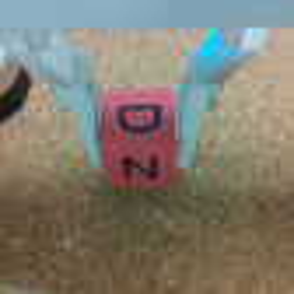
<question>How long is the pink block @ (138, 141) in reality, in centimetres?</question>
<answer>4.8 cm.</answer>
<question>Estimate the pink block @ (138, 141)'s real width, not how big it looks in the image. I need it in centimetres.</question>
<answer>3.2 cm.</answer>
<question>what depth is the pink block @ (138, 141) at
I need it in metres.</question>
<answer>0.169 m.</answer>
